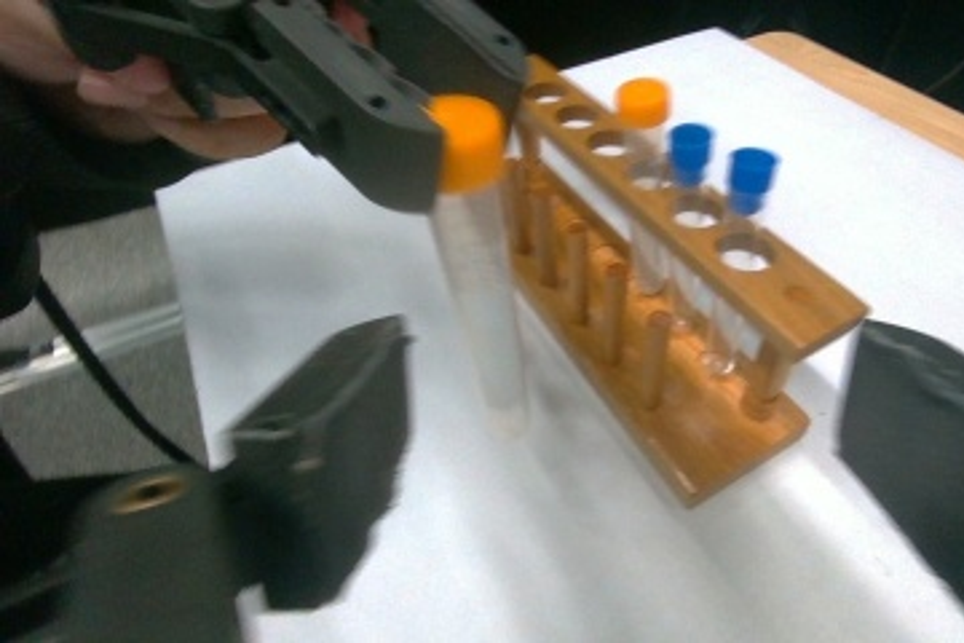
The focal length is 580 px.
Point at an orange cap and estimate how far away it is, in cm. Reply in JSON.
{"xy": [467, 116], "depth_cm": 11.2}
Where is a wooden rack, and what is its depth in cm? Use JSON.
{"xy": [710, 421], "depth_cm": 25.4}
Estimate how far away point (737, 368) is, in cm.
27.2
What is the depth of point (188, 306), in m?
0.33
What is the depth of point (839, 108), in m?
0.46
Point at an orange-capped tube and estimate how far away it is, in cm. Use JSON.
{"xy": [467, 221], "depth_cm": 12.1}
